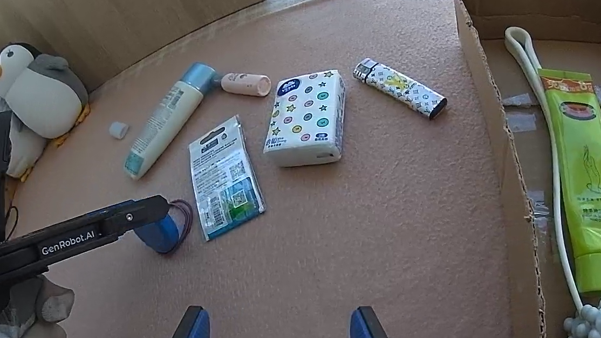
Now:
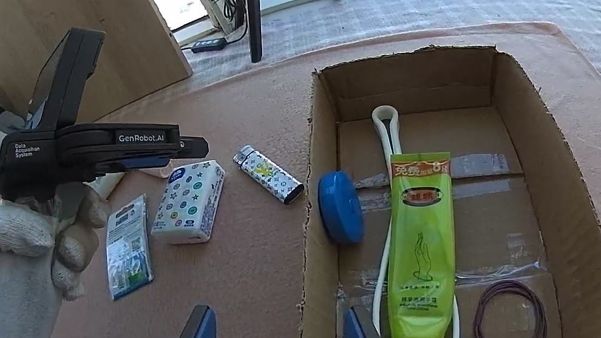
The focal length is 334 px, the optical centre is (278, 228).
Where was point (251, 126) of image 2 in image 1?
[362, 42]
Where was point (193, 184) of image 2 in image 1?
[317, 94]
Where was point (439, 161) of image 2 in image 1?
[583, 81]
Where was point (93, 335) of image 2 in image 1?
[180, 286]
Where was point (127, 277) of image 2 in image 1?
[227, 211]
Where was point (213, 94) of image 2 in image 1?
[303, 13]
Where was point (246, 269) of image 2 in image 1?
[395, 191]
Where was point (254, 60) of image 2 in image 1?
out of view
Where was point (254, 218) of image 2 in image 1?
[393, 134]
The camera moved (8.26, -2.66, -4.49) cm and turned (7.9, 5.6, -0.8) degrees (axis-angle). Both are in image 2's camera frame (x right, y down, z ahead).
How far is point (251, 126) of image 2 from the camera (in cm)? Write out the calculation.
Same point in image 1: (362, 42)
Lens distortion: too large to triangulate
Depth by eye ≈ 34.8 cm
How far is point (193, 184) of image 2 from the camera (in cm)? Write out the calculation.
Same point in image 1: (317, 94)
Lens distortion: too large to triangulate
Depth by eye ≈ 29.3 cm
